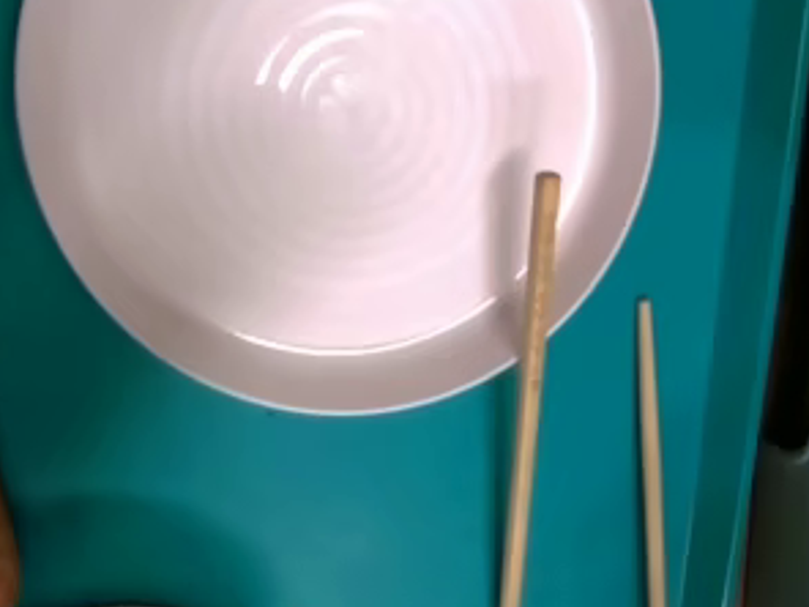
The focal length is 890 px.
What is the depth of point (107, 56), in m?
0.248
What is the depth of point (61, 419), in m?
0.285
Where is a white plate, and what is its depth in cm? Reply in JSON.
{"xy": [337, 34], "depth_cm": 26.6}
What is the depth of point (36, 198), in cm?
24.3
